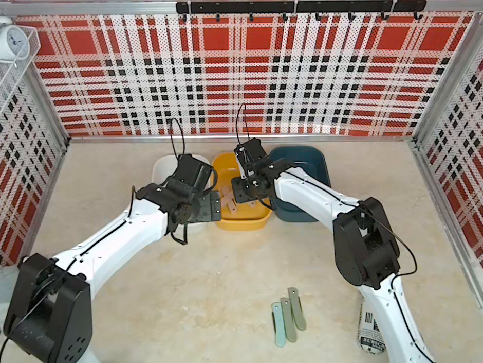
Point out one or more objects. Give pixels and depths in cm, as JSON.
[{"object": "white alarm clock", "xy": [4, 40], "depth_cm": 81.0}, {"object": "black hook rail", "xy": [284, 7], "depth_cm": 90.6}]
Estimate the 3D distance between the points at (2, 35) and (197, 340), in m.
0.786
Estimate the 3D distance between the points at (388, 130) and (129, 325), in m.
0.997
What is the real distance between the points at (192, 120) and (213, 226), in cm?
40.5
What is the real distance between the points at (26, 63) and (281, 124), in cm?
76.8
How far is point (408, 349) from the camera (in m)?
0.640
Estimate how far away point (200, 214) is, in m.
0.798
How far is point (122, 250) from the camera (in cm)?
52.7
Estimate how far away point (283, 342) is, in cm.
83.2
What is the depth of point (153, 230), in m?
0.585
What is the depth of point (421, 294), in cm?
90.3
